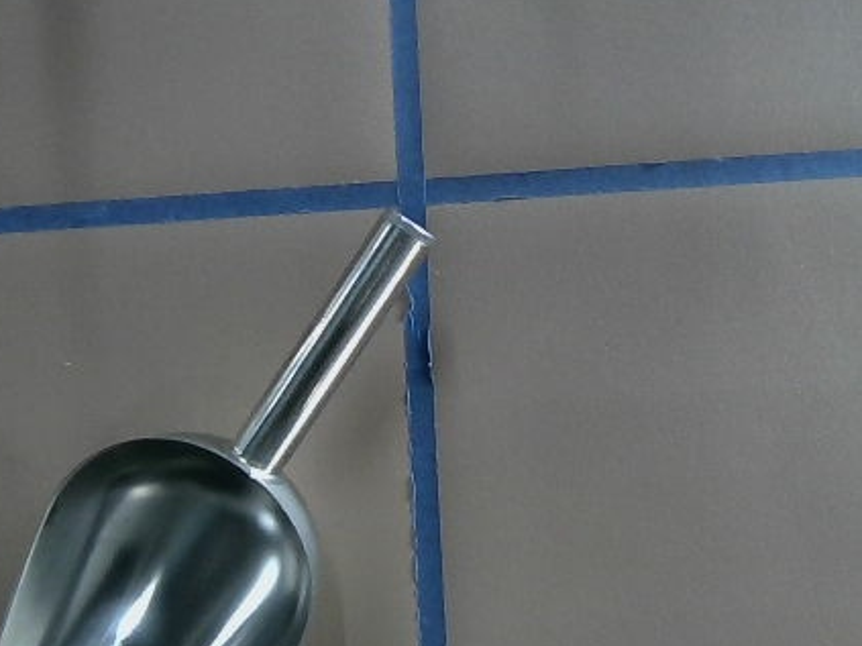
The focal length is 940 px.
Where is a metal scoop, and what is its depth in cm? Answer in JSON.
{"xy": [162, 600], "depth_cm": 31.9}
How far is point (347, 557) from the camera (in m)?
0.352
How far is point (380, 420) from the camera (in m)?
0.352
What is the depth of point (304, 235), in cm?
35.5
